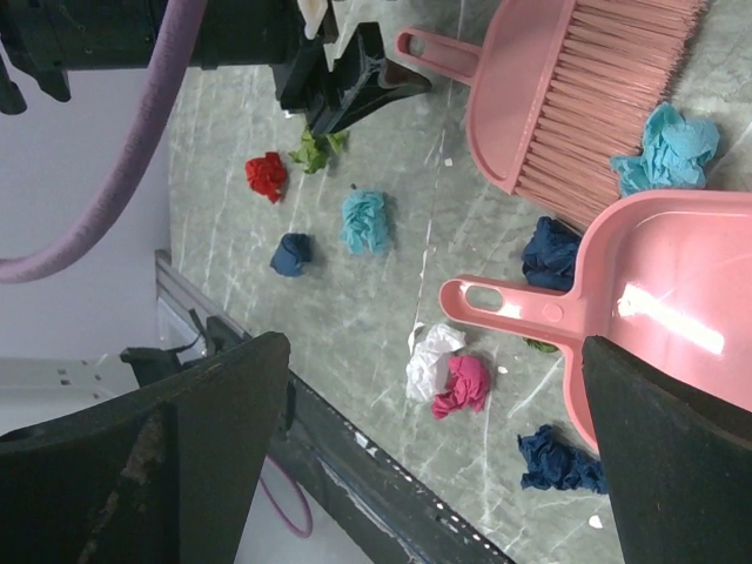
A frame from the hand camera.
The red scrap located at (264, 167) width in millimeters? 35mm
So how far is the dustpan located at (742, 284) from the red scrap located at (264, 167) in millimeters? 401mm
